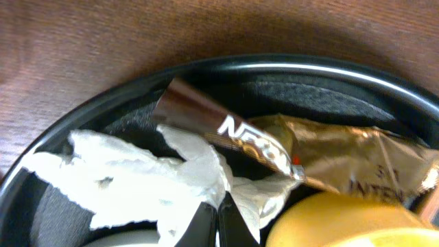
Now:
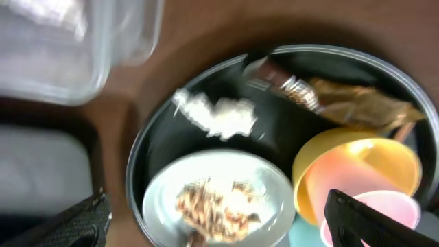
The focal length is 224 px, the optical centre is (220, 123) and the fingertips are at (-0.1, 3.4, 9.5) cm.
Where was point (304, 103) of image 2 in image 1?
[271, 160]
